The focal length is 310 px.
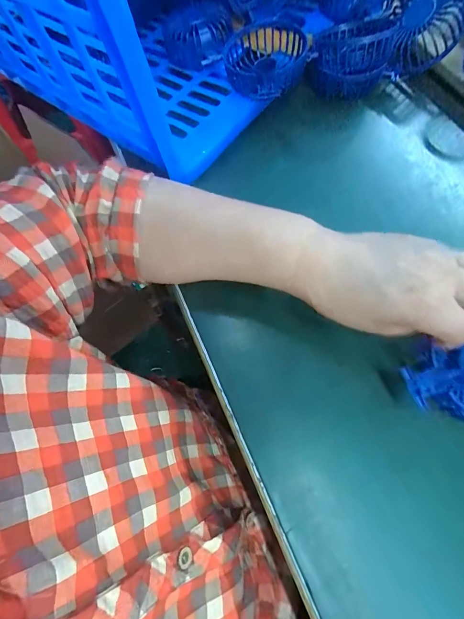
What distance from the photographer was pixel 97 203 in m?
0.247

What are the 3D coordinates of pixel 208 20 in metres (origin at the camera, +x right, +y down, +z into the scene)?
(-0.028, -0.353, 0.379)

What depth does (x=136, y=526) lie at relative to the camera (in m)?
0.210

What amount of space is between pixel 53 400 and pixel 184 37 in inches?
17.43

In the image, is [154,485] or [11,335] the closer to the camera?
[11,335]

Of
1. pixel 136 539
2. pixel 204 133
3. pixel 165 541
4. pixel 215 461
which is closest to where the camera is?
pixel 136 539

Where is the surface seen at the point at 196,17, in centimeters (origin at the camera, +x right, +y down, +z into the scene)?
(-4.3, -35.1, 37.4)

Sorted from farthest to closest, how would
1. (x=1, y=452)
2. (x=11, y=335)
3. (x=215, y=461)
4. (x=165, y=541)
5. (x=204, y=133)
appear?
(x=204, y=133) → (x=215, y=461) → (x=165, y=541) → (x=11, y=335) → (x=1, y=452)

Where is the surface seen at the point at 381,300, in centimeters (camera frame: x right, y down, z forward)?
(9.6, -0.6, 20.0)

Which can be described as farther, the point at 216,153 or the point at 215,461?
the point at 216,153

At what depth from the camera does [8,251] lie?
0.200 metres

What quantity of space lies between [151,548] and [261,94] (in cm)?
44.6

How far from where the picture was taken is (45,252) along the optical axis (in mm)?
226

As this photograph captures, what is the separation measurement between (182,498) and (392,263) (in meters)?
0.239

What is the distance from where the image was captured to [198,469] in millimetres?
294

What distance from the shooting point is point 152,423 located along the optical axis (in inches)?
10.19

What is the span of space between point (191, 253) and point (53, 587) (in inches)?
8.39

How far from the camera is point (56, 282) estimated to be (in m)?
0.235

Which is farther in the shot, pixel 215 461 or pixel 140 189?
pixel 215 461

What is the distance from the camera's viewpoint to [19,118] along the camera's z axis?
106.4cm

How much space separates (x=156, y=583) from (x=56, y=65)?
18.65 inches

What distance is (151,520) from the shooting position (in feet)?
0.734

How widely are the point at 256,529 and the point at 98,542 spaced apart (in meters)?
0.184
